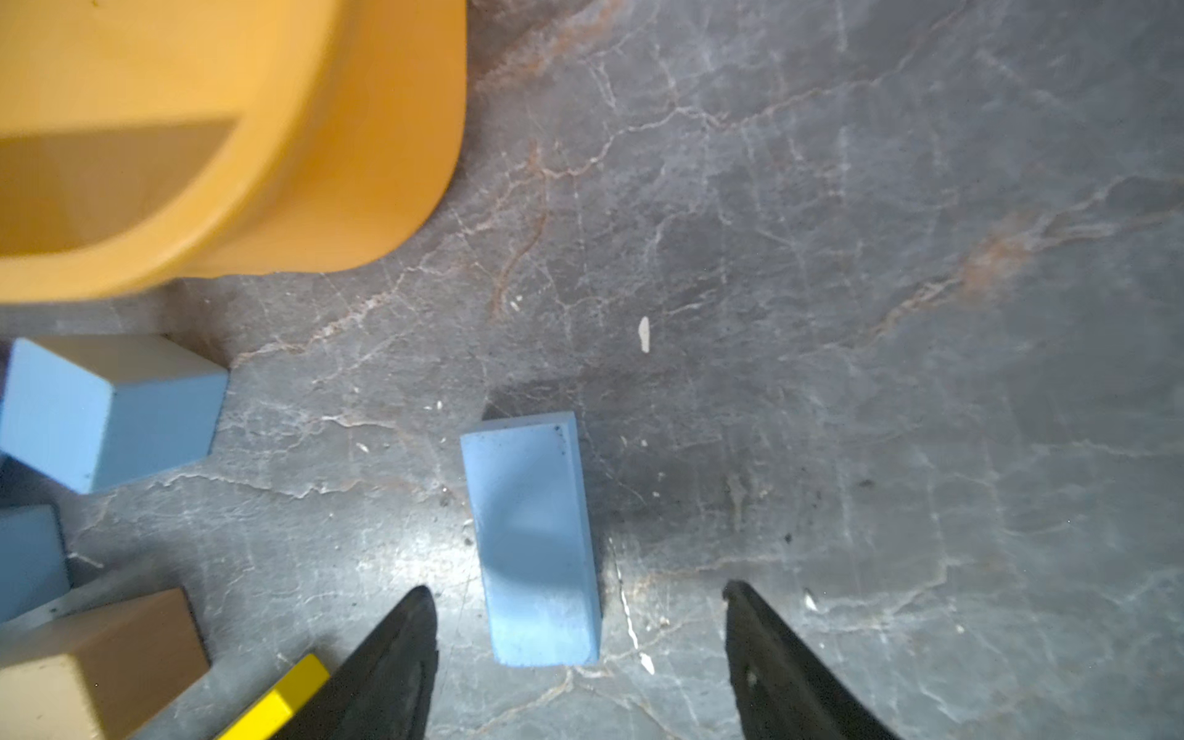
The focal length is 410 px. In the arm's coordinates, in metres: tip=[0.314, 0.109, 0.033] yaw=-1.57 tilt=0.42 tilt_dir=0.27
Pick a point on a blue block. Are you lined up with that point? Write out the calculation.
Blue block: at (524, 471)
Where the gripper would land: (587, 576)
Gap right in the image ≈ -0.016 m
Gap up in the image ≈ 0.025 m
Image right, in the arm's axes = (cos(yaw), sin(yaw)) = (cos(-1.57), sin(-1.57)) = (0.001, -1.000)
Image up, in the arm's axes = (-sin(yaw), cos(yaw)) = (1.000, 0.001)
Move = gap right × image right + gap up × image up = -0.016 × (0.001, -1.000) + 0.025 × (1.000, 0.001) = (0.025, 0.016) m
New position = tip + move = (0.314, 0.109) + (0.025, 0.016) = (0.339, 0.125) m
Length of the move = √(0.025² + 0.016²) = 0.030 m
Lined up (within 0.02 m)? 0.030 ≥ 0.02, so no
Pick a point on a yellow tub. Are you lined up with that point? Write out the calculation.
Yellow tub: at (269, 165)
Where the gripper would land: (587, 576)
Gap right in the image ≈ -0.035 m
Gap up in the image ≈ 0.077 m
Image right, in the arm's axes = (cos(yaw), sin(yaw)) = (cos(-1.57), sin(-1.57)) = (0.001, -1.000)
Image up, in the arm's axes = (-sin(yaw), cos(yaw)) = (1.000, 0.001)
Move = gap right × image right + gap up × image up = -0.035 × (0.001, -1.000) + 0.077 × (1.000, 0.001) = (0.077, 0.035) m
New position = tip + move = (0.314, 0.109) + (0.077, 0.035) = (0.391, 0.144) m
Length of the move = √(0.077² + 0.035²) = 0.085 m
Lined up (within 0.02 m)? 0.085 ≥ 0.02, so no
